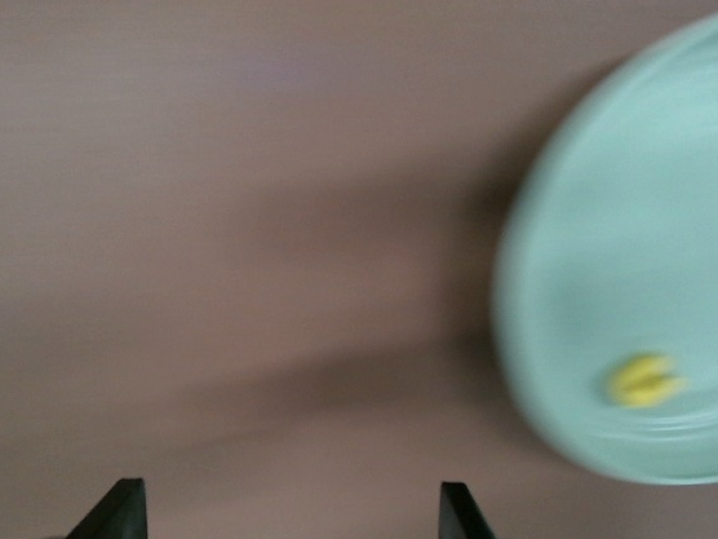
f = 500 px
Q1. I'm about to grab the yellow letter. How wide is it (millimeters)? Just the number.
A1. 31

